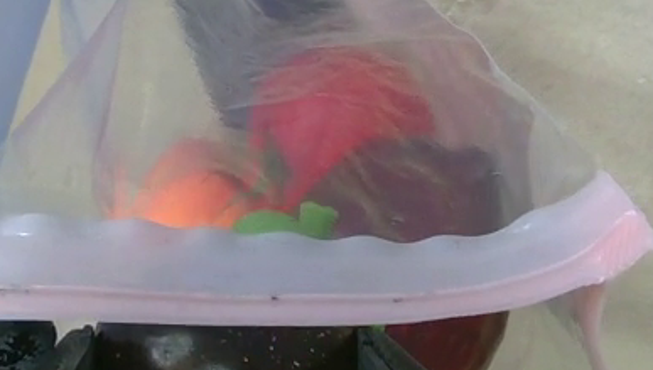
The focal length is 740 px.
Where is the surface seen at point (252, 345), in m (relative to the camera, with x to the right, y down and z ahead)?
(-0.013, 0.027, 0.123)

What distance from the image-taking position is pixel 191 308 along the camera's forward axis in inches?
4.66

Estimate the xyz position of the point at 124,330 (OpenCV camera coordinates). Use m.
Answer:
(-0.036, 0.025, 0.125)

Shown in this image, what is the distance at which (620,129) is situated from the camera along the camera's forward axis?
0.946 feet

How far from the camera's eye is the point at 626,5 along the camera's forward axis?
291mm

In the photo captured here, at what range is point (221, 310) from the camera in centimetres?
11.8

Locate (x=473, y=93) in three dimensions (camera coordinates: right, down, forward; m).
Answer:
(0.060, -0.037, 0.314)

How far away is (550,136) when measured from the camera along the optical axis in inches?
11.67

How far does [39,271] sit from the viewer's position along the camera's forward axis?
116 mm

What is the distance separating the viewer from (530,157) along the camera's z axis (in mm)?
300

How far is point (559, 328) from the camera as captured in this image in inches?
11.58

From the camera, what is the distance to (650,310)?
0.28m
